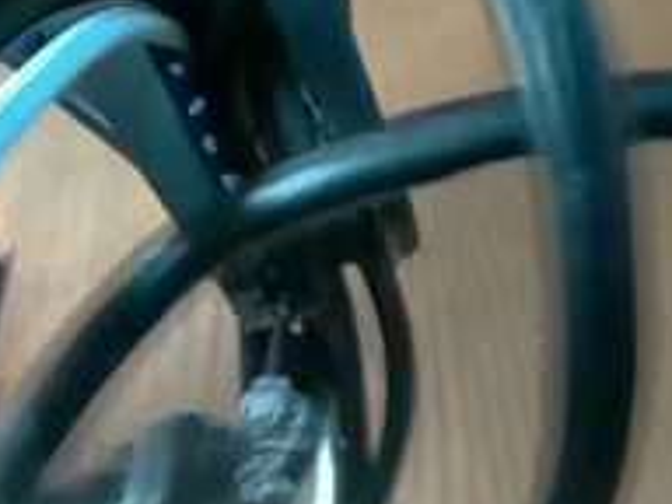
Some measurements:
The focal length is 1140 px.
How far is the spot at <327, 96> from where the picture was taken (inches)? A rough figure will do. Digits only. 4
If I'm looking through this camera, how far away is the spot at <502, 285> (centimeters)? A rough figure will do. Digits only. 43
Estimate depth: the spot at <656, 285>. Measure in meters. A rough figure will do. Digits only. 0.39
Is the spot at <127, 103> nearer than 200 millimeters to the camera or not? yes
